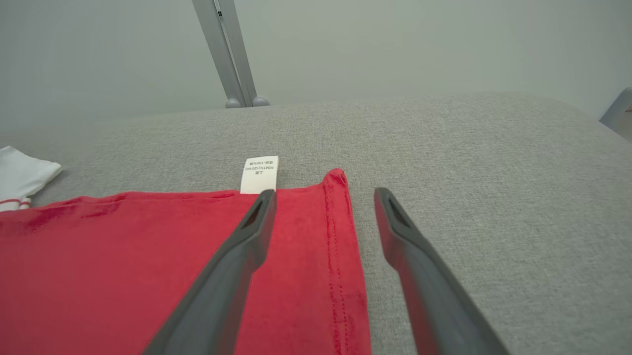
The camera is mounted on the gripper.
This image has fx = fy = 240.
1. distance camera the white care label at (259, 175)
In this image, the depth of the white care label at (259, 175) is roughly 0.19 m.
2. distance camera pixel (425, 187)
In this image, the depth of pixel (425, 187) is roughly 0.19 m.
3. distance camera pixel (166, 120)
In this image, the depth of pixel (166, 120) is roughly 0.30 m.
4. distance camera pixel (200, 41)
In this image, the depth of pixel (200, 41) is roughly 0.50 m.
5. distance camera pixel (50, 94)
In this image, the depth of pixel (50, 94) is roughly 0.58 m.
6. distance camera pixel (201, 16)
In this image, the depth of pixel (201, 16) is roughly 0.47 m.
